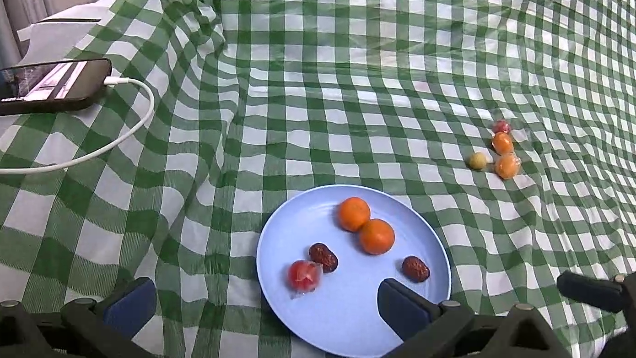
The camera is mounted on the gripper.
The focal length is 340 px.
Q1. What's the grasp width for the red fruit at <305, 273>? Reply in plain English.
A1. It measures about 3.1 centimeters.

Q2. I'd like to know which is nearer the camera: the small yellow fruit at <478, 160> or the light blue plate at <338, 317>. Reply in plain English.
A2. Should be the light blue plate.

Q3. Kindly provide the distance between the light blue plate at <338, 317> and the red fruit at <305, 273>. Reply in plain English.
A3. Straight line: 5.4 centimeters.

